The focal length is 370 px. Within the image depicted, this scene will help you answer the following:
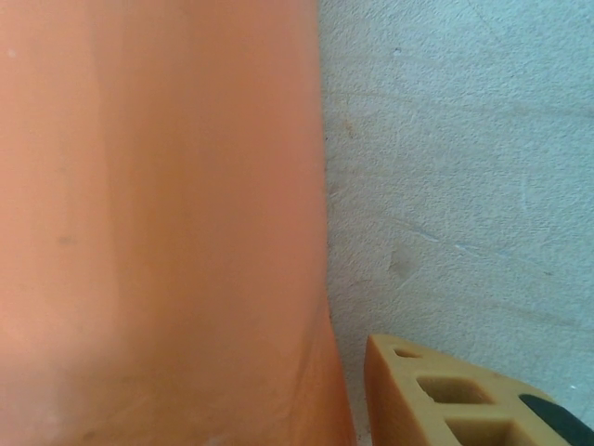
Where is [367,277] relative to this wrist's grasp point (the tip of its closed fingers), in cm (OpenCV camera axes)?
(1.8, -1.9, 0.0)

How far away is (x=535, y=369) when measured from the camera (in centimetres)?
8.3

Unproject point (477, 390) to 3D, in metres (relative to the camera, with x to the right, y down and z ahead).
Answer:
(0.034, 0.031, 0.067)

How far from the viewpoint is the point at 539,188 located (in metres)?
0.079

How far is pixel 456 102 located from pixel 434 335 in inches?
2.20

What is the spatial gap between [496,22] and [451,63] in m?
0.011

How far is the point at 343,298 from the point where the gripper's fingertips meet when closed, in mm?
18

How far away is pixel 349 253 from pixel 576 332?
0.053 meters

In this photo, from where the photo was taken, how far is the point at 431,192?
87mm

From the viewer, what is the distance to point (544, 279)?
0.081 metres

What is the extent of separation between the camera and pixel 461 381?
0.233 feet

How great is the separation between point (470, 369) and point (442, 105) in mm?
57

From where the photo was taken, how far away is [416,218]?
0.089 meters

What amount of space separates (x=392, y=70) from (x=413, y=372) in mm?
67

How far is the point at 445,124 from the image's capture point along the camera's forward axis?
8.4 cm

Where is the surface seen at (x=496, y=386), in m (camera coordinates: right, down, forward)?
(0.037, 0.030, 0.067)

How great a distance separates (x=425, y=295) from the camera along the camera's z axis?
3.54 inches

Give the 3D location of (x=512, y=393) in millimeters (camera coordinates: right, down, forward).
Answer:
(39, 30, 64)

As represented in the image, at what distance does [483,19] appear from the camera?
0.079 meters
